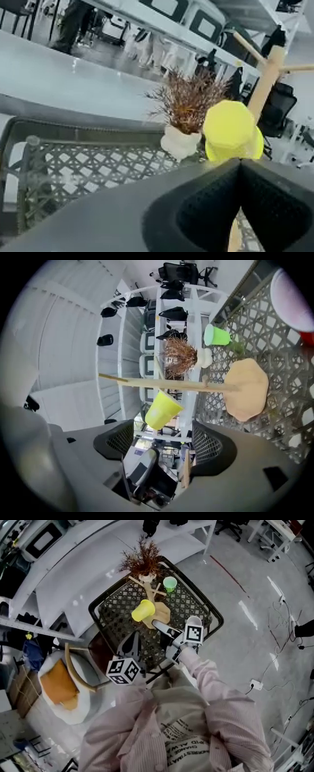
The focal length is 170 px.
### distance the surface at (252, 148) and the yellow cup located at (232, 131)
0.1 feet

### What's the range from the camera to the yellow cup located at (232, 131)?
0.5 feet

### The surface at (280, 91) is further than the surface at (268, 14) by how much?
4.1 feet

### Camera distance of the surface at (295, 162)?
6.8 feet

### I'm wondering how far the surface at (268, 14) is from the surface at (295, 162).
7.6 feet

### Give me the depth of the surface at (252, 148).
0.5 feet

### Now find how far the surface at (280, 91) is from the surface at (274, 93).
0.3 feet

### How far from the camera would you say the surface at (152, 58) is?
12.9 feet

